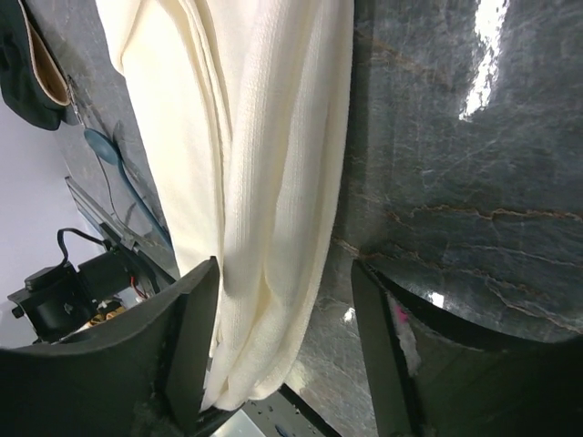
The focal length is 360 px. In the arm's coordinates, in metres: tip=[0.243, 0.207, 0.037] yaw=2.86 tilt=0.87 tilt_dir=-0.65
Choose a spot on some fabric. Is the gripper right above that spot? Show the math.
Fabric: pixel (241, 127)
Going straight down, the gripper lands at: (285, 269)
Offset right in the image ≈ -0.007 m
Offset up in the image ≈ 0.061 m
Image right, in the arm's axes = (cos(yaw), sin(yaw)) = (cos(2.86), sin(2.86)) = (-0.961, 0.278)
Image up, in the arm's axes = (-sin(yaw), cos(yaw)) = (-0.278, -0.961)
Move = offset right × image right + offset up × image up = -0.007 × (-0.961, 0.278) + 0.061 × (-0.278, -0.961) = (-0.010, -0.061) m
Target = tip + move = (0.243, 0.207) + (-0.010, -0.061) = (0.233, 0.146) m
Distance to move = √((-0.010)² + (-0.061)²) = 0.062 m
Lined up (within 0.02 m)? 0.062 ≥ 0.02, so no
